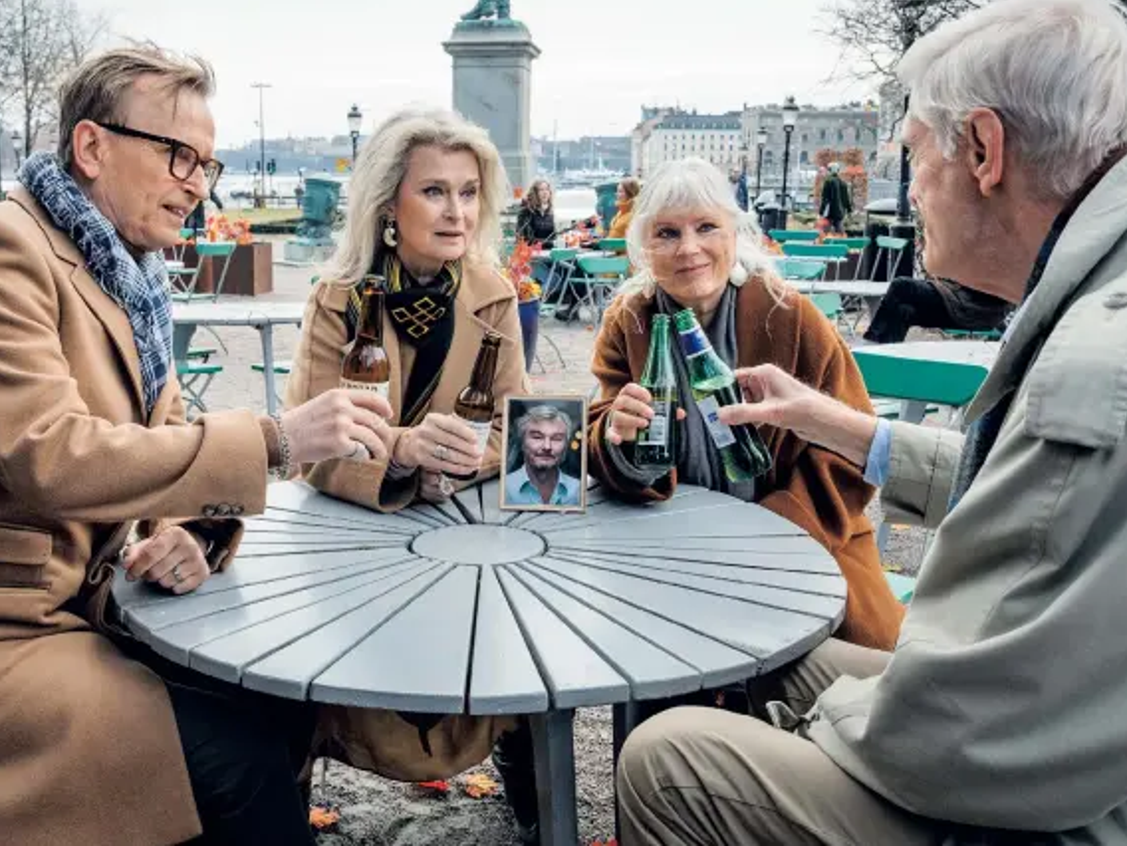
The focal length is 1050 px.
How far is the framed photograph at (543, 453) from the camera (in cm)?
258.8
